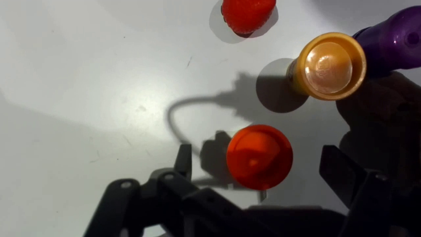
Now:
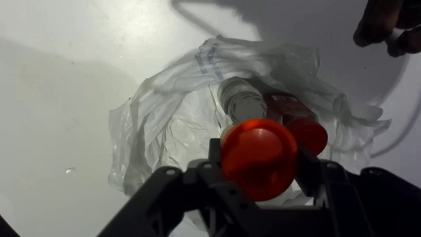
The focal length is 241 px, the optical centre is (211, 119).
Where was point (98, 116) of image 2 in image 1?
out of view
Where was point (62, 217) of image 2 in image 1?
out of view
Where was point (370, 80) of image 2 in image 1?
out of view
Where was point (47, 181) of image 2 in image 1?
out of view
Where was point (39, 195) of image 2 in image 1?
out of view
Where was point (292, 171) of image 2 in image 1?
on the gripper
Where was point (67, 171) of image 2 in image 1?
out of view
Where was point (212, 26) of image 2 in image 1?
hidden
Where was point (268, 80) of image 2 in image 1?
out of view
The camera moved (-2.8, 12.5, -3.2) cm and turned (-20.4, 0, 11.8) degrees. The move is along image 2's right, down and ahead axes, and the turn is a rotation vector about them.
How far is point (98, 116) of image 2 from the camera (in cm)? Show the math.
Match in image 1: out of view, so can't triangulate
Depth ≈ 33.9 cm
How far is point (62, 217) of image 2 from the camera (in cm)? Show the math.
Match in image 1: out of view, so can't triangulate
Depth ≈ 41.1 cm
